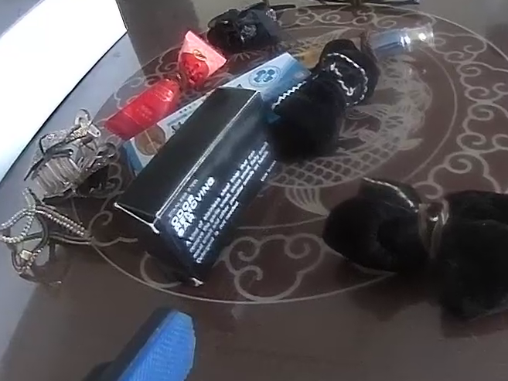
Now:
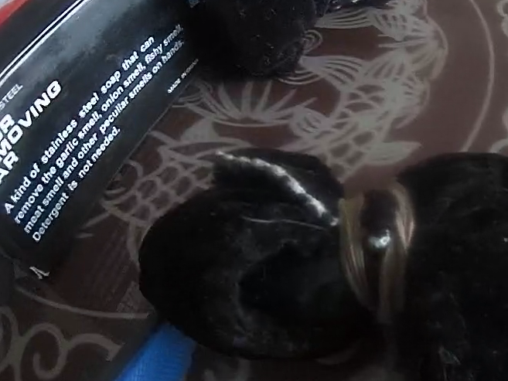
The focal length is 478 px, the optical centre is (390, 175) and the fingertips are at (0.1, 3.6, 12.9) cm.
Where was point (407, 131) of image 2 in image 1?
[416, 134]
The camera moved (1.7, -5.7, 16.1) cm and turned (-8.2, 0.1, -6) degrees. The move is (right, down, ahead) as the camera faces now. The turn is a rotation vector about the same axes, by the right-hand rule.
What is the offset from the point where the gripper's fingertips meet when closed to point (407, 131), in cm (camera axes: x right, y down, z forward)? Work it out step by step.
Same point in image 1: (416, 134)
Lens distortion: small
Corrected for the turn = (416, 134) rotated by (8.2, -0.1, 6) degrees = (424, 67)
Parallax in y = 67 − 131 = -64 px
Pixels from centre = 67 − 175 = -108 px
Depth = (focal length × move down − pixels from centre × move ahead) ÷ parallax = (478 × (-5.7) − (-108) × 16.1) ÷ (-64) = (-2724.6 − (-1738.8)) ÷ (-64) = -985.8 ÷ (-64) = 15.4 cm
Right of the camera = (x − centre x) × depth ÷ focal length = (407 − 390) × 15.4 ÷ 478 = 0.5 cm
Down from the camera = (y − centre y) × depth ÷ focal length = (131 − 175) × 15.4 ÷ 478 = -1.4 cm
From the fingertips = (right, down, depth) − fingertips = (0.5, -1.4, 15.4) − (0.1, 3.6, 12.9) = (0.4, -5.0, 2.5) cm
Between the fingers? no
